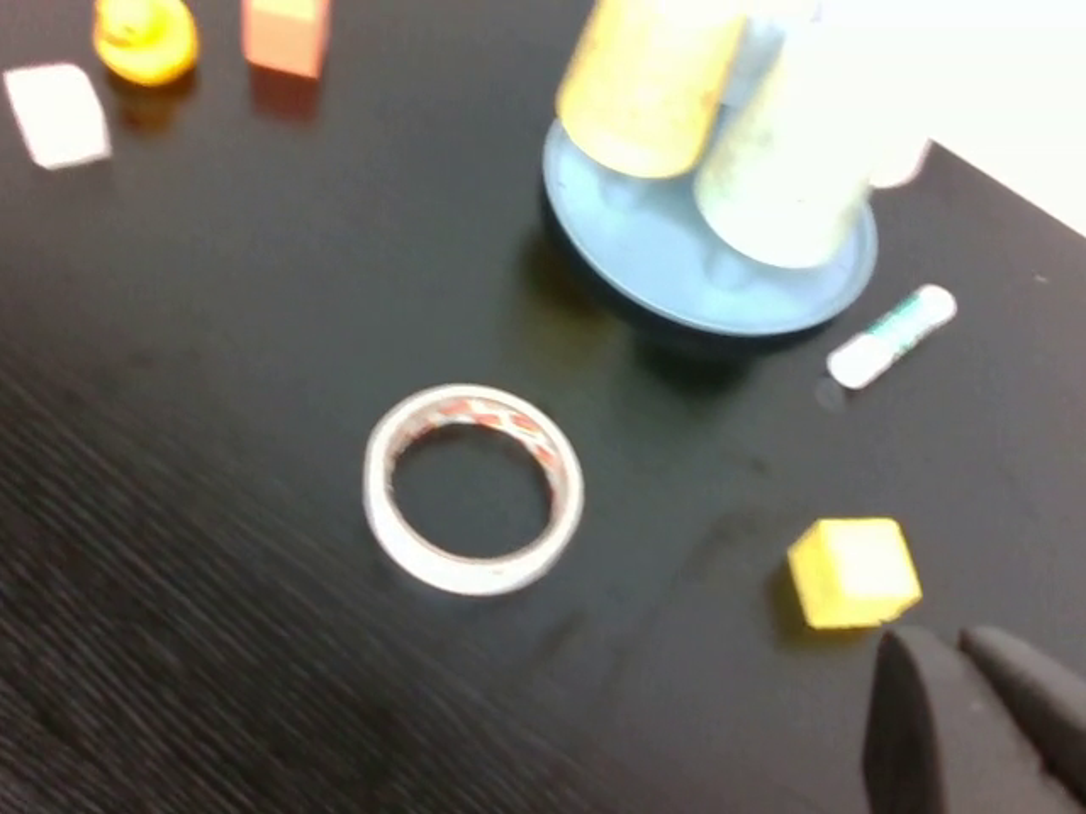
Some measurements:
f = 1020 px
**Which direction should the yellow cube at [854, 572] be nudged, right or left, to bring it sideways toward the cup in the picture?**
left

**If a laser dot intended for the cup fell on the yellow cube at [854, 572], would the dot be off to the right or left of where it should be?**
right

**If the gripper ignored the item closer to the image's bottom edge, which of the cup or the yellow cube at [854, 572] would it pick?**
the cup

